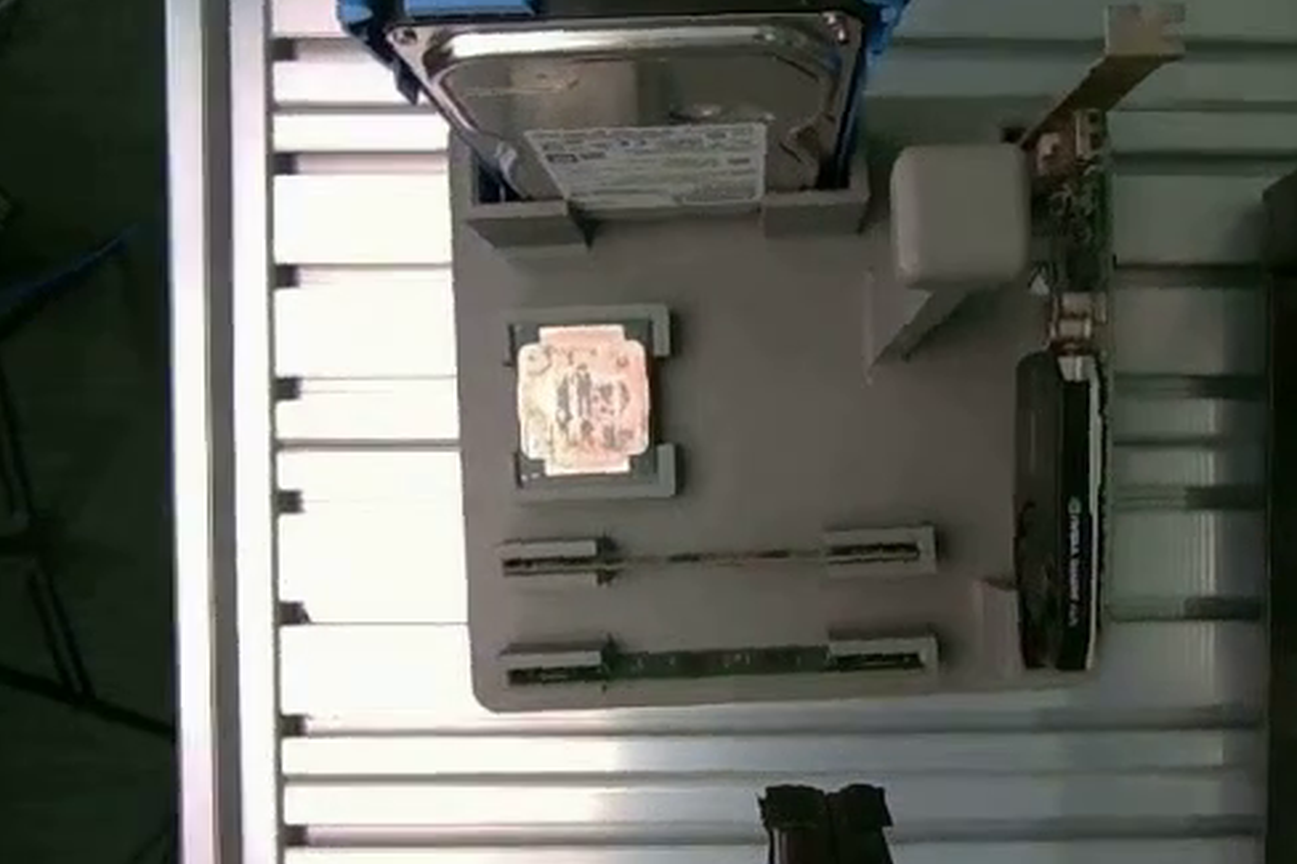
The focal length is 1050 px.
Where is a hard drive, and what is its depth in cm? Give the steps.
Location: (620, 70)
Edge pixels: (395, 66), (868, 61)
Size in pixels = √((868 - 395)² + (66 - 61)²) = 473 px
True size ≈ 10.5 cm
Distance = focal length × true size / size in pixels = 1050 × 10.5 / 473 = 23.3 cm
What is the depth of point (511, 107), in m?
0.247
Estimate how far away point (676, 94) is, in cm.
24.3
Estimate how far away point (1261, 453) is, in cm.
37.3
